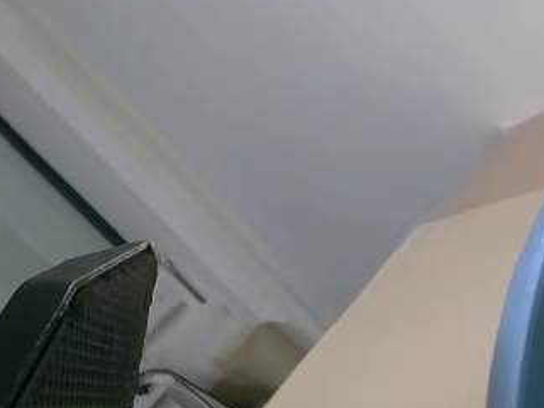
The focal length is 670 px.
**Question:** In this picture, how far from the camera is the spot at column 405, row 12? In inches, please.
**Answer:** 33.9 inches, roughly.

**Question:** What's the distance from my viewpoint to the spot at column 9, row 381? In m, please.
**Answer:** Estimated at 0.063 metres.

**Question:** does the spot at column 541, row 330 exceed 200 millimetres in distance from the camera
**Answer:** no

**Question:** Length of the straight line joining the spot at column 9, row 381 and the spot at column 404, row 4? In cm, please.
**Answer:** Somewhere around 85.9 centimetres.

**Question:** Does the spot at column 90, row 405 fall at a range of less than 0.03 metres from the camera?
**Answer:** no

